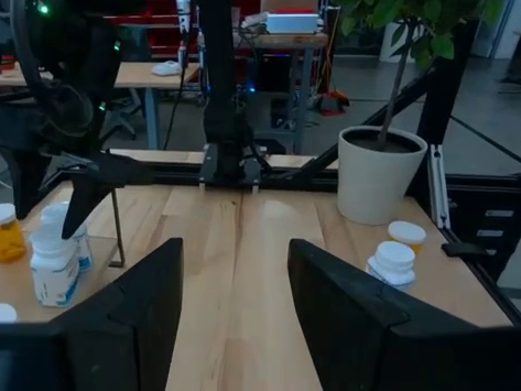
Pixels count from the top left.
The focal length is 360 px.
**How far does the white bottle seen at 54,259 lie from the point of view of this shot (millimetres)? Roughly is fine.**
363 mm

**How long is the white bottle seen at 54,259 in actual size (millimetres)? Roughly is fine.**
89 mm

**The plant pot seen at 377,172 is how far from the camera (millimetres)? Roughly is fine.**
553 mm

**Could you tell me whether the white bottle seen at 54,259 would fit into a gap 32 mm wide? Reply YES or NO.**
NO

